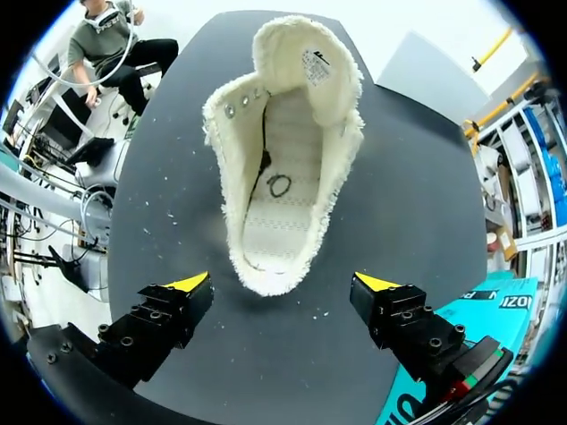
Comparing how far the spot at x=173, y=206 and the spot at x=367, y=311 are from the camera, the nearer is the spot at x=367, y=311.
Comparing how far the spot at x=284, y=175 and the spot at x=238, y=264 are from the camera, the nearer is the spot at x=238, y=264.
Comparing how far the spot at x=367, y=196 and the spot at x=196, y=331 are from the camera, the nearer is the spot at x=196, y=331.
